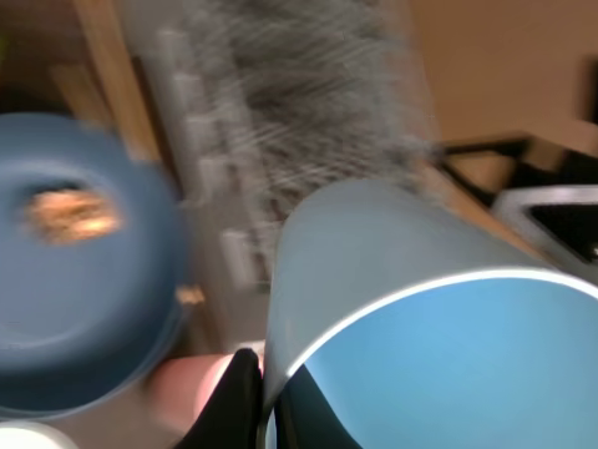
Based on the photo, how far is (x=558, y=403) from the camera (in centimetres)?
9.6

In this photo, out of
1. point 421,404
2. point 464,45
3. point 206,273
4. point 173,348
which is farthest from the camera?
point 464,45

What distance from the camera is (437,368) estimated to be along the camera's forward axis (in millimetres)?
122

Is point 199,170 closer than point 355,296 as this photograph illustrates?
No

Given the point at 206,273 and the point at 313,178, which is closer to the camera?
the point at 206,273

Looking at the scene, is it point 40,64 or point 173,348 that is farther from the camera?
point 173,348

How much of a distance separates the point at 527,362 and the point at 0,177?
0.328 metres

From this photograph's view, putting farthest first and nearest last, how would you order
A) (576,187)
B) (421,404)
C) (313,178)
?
(313,178)
(576,187)
(421,404)

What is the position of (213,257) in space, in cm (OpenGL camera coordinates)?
(-8.4, -3.2, -39.0)

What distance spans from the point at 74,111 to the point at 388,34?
59.9 centimetres

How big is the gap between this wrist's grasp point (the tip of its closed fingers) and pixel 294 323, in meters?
0.027

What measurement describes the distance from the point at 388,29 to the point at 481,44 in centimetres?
19.0

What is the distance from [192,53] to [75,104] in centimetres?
11.1

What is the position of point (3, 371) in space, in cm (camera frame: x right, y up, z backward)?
(-20.1, -10.0, -25.7)

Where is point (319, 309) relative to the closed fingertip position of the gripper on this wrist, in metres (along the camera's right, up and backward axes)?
(0.012, 0.019, 0.025)

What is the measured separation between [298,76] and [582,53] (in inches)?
19.82

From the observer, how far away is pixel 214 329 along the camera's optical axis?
0.405m

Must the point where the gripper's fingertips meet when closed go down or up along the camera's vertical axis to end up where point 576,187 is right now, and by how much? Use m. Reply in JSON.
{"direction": "up", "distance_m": 0.054}

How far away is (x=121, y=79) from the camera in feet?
1.179

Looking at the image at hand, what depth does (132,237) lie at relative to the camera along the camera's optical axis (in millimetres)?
347

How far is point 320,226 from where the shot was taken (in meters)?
0.106

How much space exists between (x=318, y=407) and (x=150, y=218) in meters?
0.303

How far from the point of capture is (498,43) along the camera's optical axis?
0.777 m

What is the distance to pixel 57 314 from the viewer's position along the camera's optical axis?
0.966ft

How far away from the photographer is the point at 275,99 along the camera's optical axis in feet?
1.747

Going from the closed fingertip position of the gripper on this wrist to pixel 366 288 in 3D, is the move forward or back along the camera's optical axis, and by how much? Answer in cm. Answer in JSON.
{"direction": "back", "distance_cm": 2.6}

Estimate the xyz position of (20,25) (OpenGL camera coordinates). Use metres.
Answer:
(-0.220, 0.157, -0.300)
